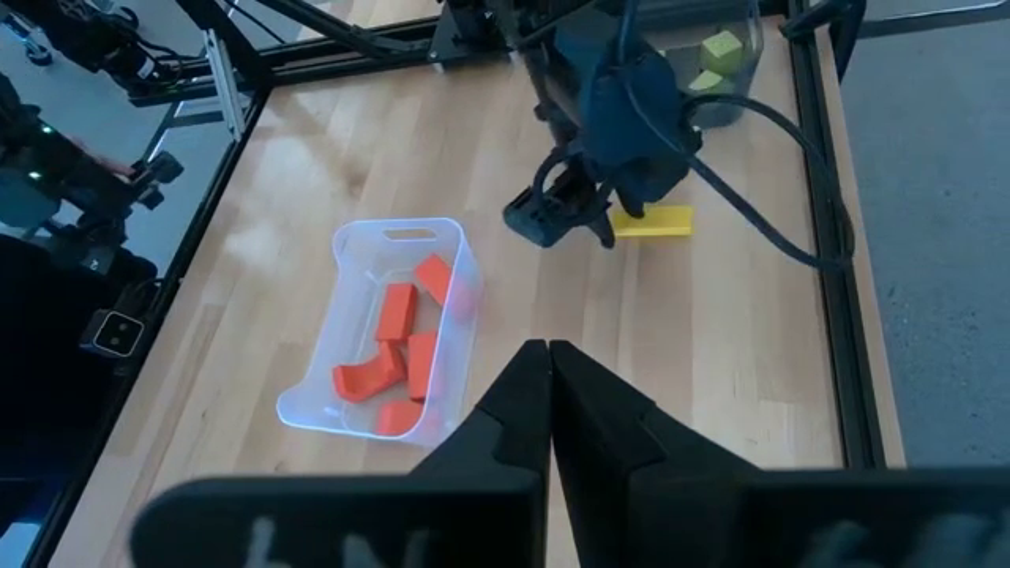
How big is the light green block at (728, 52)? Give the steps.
True span ≈ 4.2 cm
Edges: (701, 52), (744, 52)
Span in pixels = 744 − 701 = 43 px
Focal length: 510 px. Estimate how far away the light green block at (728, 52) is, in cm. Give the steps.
Distance from the camera = focal length × true span ÷ span in pixels = 510 × 4.2 ÷ 43 = 49.8 cm
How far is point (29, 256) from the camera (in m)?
0.56
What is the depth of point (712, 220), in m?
0.47
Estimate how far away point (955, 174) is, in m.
1.21
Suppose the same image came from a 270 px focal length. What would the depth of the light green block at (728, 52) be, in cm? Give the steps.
Distance from the camera = focal length × true span ÷ span in pixels = 270 × 4.2 ÷ 43 = 26.4 cm
